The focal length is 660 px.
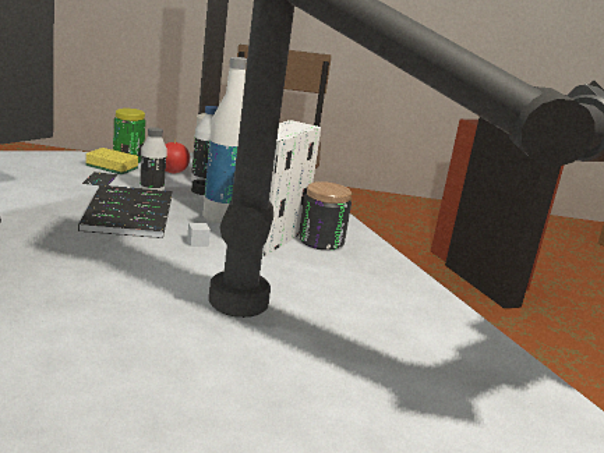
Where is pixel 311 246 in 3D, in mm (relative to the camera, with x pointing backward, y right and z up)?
(-1174, 16, -34)

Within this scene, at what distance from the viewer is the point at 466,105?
705 millimetres

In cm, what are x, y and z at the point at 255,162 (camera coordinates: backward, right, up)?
(-84.9, -6.0, 8.3)

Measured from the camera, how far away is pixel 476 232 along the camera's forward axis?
288.9cm

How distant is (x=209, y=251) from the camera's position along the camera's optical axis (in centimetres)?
110.4

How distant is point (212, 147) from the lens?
118.9 cm

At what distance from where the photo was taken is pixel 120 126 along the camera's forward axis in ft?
4.762

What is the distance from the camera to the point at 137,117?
4.772 feet

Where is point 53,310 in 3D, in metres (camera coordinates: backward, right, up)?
(-0.856, -0.331, -0.112)

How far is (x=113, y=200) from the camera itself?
4.027ft

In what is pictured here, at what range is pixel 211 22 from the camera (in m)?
2.557

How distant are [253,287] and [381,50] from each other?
0.371 metres

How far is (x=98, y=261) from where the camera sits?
100.9cm
